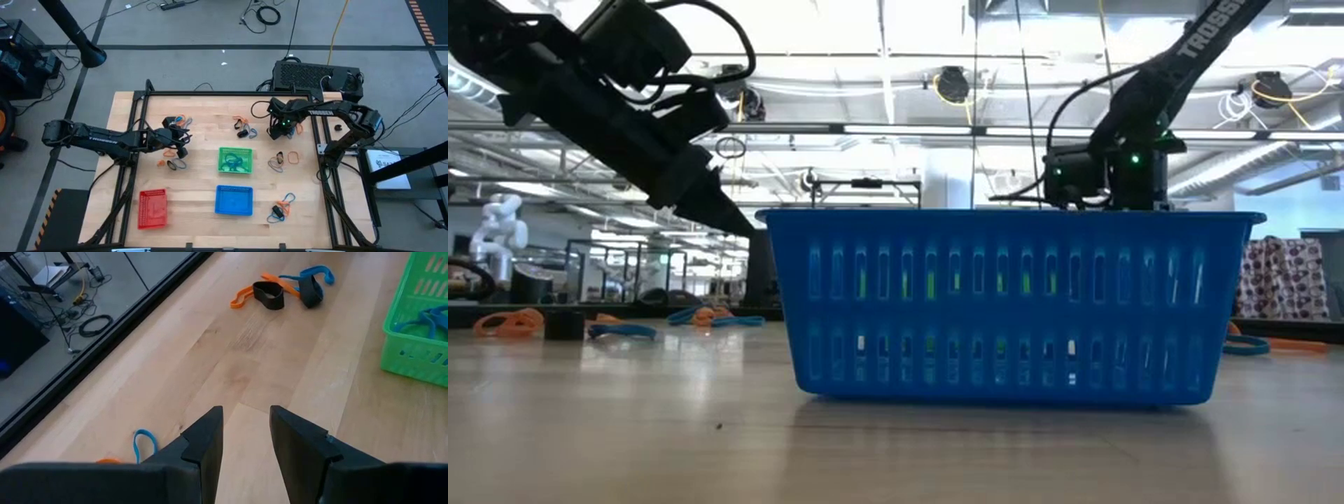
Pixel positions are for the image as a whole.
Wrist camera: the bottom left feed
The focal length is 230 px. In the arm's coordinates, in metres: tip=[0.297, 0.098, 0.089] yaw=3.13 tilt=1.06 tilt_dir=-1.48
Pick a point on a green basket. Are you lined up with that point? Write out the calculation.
Green basket: at (420, 322)
Where the gripper would land, going straight down: (259, 480)
Offset right in the picture ≈ 0.184 m
Offset up in the picture ≈ 0.144 m
Picture right, in the arm's axes = (cos(yaw), sin(yaw)) = (cos(3.13), sin(3.13)) = (-1.000, 0.012)
Picture up, in the arm's axes = (-sin(yaw), cos(yaw)) = (-0.012, -1.000)
Move = offset right * picture right + offset up * picture up = 0.184 * (-1.000, 0.012) + 0.144 * (-0.012, -1.000) = (-0.186, -0.142) m
New position = tip + move = (0.297, 0.098) + (-0.186, -0.142) = (0.111, -0.044) m
Length of the move = sqrt((-0.186)^2 + (-0.142)^2) = 0.234 m
Lined up (within 0.02 m)? 0.234 >= 0.02, so no
